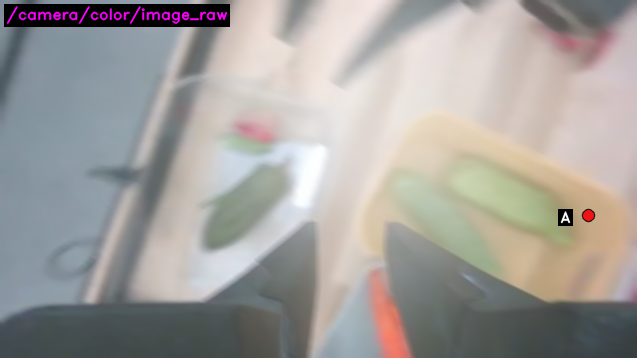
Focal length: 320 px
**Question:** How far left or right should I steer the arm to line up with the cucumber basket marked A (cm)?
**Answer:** right: 23.5 cm

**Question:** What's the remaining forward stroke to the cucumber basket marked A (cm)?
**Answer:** 17.1 cm

